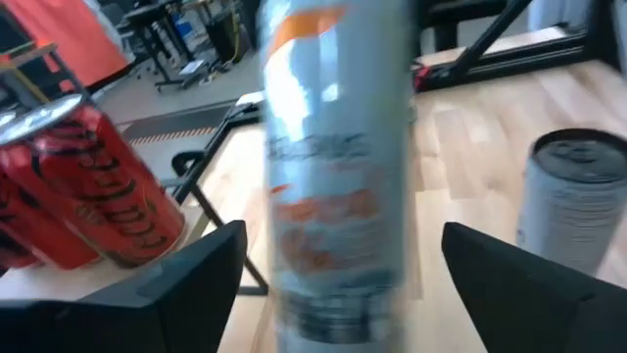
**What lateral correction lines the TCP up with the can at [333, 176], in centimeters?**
Left: 0.5 centimetres.

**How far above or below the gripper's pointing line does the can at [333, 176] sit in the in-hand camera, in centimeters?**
Up: 2.2 centimetres.

